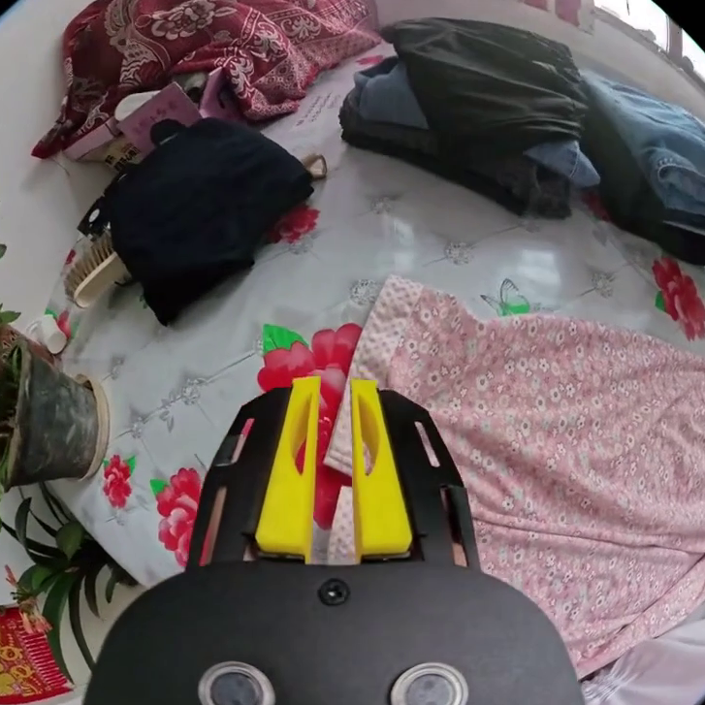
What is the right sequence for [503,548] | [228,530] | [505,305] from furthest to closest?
[505,305]
[503,548]
[228,530]

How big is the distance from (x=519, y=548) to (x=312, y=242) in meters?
0.37

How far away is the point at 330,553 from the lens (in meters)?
0.20

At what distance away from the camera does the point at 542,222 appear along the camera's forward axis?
26.5 cm

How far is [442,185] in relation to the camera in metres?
0.30

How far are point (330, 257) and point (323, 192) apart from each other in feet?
0.38

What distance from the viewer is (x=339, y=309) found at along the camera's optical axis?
269mm

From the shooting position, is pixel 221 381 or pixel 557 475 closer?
pixel 557 475

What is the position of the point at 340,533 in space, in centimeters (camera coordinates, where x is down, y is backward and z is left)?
(15.0, -19.6, 0.9)

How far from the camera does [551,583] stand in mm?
151

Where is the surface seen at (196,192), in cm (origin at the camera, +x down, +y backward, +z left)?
(-20.3, -27.6, 18.8)

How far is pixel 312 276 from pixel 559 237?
0.956 feet

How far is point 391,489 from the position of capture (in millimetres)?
71

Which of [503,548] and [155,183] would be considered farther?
[155,183]

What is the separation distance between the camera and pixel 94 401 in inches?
11.05

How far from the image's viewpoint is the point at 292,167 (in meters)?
0.27

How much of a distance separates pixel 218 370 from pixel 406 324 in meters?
0.20

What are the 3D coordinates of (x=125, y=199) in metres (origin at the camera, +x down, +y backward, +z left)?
(-0.241, -0.289, 0.333)

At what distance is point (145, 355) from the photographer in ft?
1.01

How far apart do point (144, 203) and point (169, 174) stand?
5.3 cm

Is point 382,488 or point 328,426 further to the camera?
point 328,426

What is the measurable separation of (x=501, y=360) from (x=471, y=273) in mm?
93

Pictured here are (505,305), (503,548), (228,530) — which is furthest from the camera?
(505,305)
